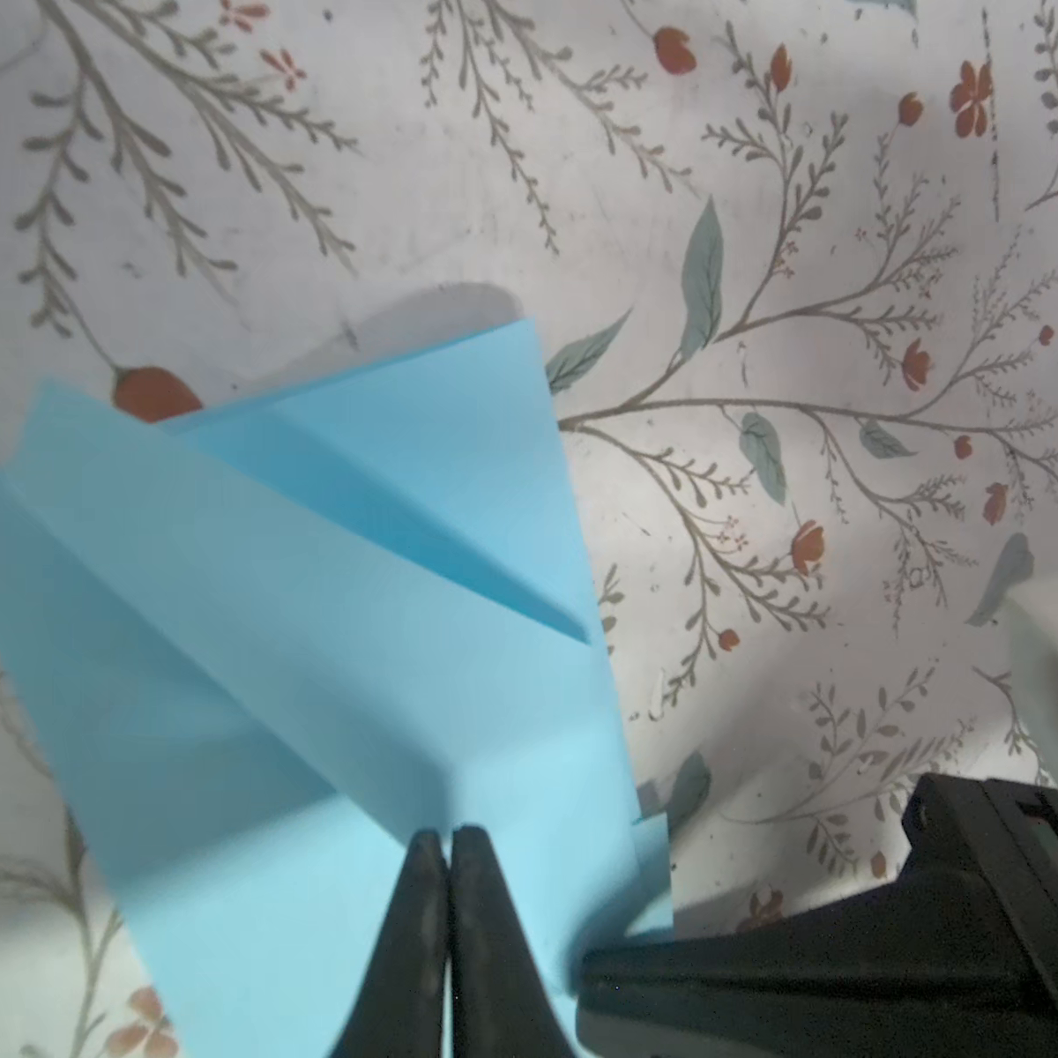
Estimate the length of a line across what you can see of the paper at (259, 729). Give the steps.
Physical size ≈ 9.7 cm
Opposite edges: (57, 782), (604, 639)
Size in pixels = √((604 − 57)² + (782 − 639)²) = 565 px
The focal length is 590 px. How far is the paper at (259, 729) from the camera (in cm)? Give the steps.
Distance = focal length × physical size / size in pixels = 590 × 9.7 / 565 = 10.1 cm
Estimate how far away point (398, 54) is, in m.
0.09
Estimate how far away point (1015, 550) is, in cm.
18.0
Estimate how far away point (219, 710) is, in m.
0.09
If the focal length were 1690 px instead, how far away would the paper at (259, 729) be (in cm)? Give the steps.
Distance = focal length × physical size / size in pixels = 1690 × 9.7 / 565 = 29.0 cm
